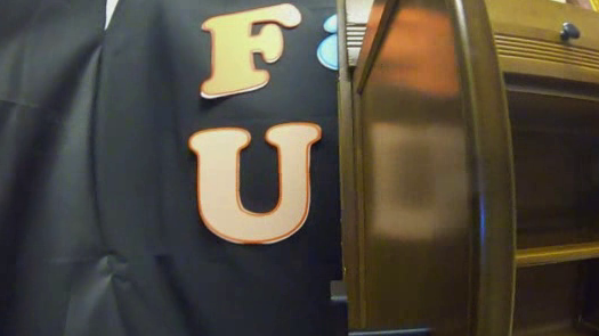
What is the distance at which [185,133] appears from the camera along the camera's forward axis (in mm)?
946

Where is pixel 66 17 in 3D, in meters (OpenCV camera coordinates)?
(-0.660, -0.495, 0.789)

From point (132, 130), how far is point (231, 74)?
316 mm

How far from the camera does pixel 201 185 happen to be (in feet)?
2.98

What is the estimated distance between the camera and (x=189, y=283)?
92.5 centimetres

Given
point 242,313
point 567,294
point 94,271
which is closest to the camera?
point 567,294

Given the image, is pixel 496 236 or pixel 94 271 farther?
pixel 94 271

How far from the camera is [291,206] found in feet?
2.84

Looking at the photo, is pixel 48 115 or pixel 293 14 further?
pixel 293 14

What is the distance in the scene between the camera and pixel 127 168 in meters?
0.90

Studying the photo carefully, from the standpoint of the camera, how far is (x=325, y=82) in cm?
89.1

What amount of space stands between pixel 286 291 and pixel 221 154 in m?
0.42

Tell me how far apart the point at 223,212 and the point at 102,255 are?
34.4 cm

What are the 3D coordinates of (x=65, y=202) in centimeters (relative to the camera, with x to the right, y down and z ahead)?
(-56.1, 7.3, 74.1)

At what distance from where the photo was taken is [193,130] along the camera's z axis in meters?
0.94

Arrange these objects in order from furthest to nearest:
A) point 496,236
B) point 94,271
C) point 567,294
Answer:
1. point 94,271
2. point 567,294
3. point 496,236

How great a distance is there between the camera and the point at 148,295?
0.87 metres

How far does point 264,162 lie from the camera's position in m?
0.88

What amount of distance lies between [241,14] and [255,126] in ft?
1.31

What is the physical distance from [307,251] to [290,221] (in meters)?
0.09

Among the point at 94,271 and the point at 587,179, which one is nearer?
the point at 587,179

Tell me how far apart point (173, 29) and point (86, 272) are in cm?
80.9

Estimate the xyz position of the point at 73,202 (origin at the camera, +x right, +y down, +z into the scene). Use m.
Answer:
(-0.553, 0.076, 0.764)
